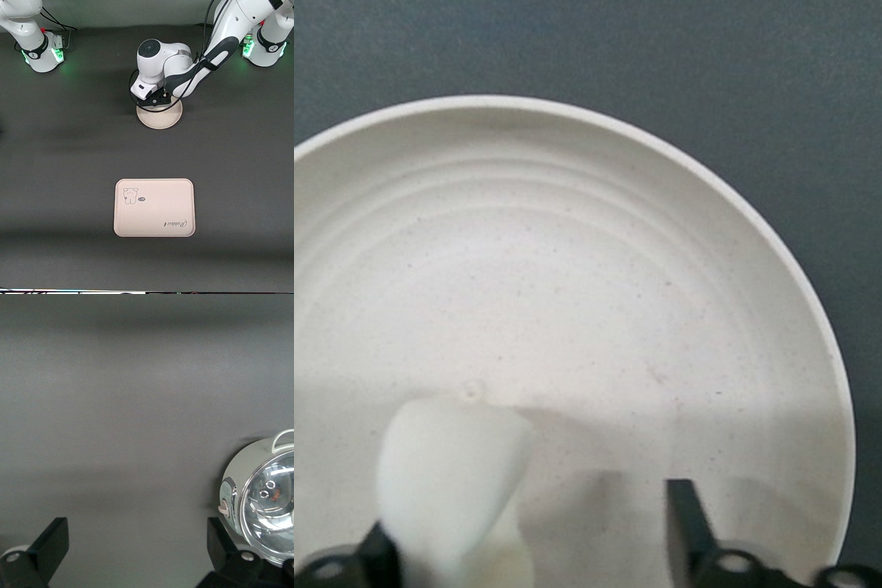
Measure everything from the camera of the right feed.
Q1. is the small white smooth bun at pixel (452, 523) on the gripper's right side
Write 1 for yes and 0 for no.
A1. 0

